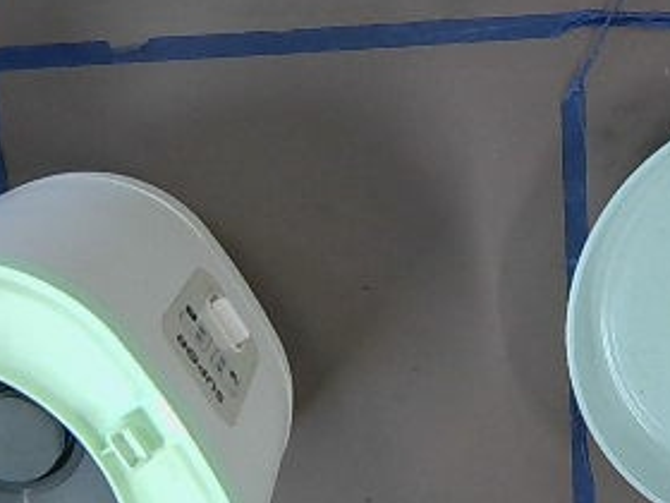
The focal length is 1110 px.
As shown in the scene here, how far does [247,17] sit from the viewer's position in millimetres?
458

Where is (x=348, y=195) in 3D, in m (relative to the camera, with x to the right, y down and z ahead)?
(0.006, -0.024, 0.476)

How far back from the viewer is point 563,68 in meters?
0.449

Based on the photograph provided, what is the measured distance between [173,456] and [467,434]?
200 mm

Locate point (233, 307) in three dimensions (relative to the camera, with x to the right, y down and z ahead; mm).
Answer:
(-36, 20, 417)

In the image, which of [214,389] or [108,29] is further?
[108,29]

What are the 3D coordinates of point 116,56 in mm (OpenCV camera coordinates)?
(-90, -81, 470)

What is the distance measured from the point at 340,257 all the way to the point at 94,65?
13.0cm

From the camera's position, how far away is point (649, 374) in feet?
1.553

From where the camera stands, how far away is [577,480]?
0.504 meters

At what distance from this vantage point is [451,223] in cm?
47.5

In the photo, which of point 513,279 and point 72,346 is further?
point 513,279

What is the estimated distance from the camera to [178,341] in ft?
1.217

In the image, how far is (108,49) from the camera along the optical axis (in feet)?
1.540

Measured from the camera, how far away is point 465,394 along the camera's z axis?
498 millimetres

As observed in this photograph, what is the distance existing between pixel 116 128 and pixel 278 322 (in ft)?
0.355

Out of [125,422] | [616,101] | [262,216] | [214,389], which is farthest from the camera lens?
[262,216]

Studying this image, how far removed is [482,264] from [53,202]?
17.8 centimetres

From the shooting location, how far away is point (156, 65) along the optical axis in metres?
0.469

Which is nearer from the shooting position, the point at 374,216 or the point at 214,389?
the point at 214,389

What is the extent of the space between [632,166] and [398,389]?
144 mm

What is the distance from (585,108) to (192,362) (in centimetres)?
19.4

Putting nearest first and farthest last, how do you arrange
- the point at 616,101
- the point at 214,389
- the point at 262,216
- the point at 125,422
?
the point at 125,422
the point at 214,389
the point at 616,101
the point at 262,216
